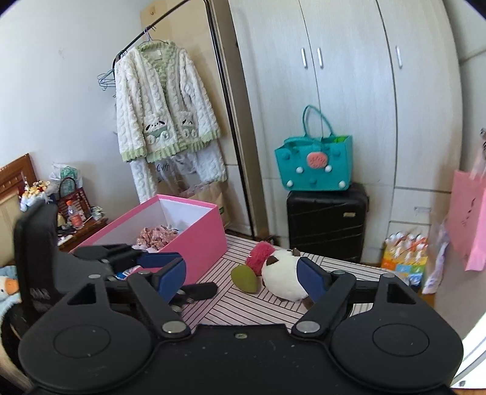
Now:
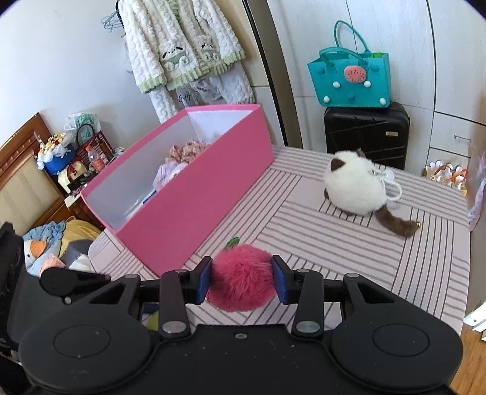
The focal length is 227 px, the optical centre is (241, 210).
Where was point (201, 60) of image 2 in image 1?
[180, 136]
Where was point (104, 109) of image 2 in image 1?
[88, 165]
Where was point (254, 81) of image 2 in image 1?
[227, 159]
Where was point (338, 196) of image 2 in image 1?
[271, 286]
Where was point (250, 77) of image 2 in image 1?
[224, 155]
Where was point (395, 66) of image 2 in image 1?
[357, 146]
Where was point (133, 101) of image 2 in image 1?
[115, 163]
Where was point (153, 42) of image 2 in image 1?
[139, 113]
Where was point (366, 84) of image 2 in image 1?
[327, 168]
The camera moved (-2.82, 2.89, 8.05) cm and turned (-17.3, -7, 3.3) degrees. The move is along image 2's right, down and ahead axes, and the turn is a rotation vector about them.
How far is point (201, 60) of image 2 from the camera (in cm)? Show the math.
Same point in image 1: (180, 136)
Lens distortion: too large to triangulate
Depth by eye ≈ 90.9 cm
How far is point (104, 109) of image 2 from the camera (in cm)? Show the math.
Same point in image 1: (88, 165)
Lens distortion: too large to triangulate
Depth by eye ≈ 118.9 cm
